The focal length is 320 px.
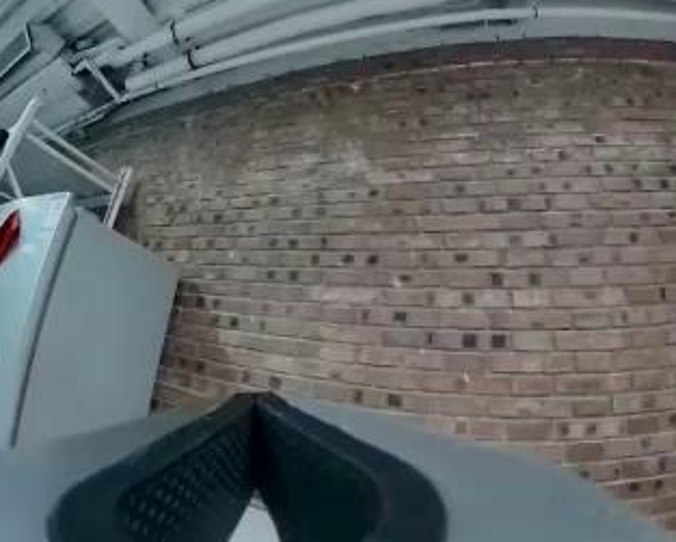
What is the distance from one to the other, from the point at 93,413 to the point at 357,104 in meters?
1.471

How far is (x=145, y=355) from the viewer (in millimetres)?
960

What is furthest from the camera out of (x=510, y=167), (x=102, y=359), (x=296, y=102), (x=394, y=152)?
(x=296, y=102)

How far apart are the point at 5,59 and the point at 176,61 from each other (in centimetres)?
135.7

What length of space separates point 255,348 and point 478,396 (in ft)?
2.228

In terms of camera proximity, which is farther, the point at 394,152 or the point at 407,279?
the point at 394,152

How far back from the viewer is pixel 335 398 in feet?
3.127

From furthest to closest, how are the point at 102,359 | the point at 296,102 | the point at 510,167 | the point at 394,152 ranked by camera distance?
the point at 296,102
the point at 394,152
the point at 510,167
the point at 102,359

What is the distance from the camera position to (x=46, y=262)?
583 mm

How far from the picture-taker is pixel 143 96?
173.5cm

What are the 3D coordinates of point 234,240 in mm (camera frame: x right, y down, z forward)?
(-396, -114, 1201)

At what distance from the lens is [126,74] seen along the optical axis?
4.664ft

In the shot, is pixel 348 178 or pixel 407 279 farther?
pixel 348 178

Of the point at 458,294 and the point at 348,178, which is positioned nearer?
the point at 458,294

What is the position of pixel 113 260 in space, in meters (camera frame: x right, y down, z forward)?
(-0.652, -0.020, 0.804)

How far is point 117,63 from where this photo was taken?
4.109 feet

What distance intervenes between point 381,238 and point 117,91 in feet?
5.836

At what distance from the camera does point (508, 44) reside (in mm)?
1193

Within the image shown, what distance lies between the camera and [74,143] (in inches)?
71.63

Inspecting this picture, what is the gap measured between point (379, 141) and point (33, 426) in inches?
55.87

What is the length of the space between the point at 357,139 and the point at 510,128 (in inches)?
22.16

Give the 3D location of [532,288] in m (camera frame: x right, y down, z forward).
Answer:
(0.563, 0.057, 0.927)

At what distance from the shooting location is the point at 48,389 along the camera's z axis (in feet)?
1.970
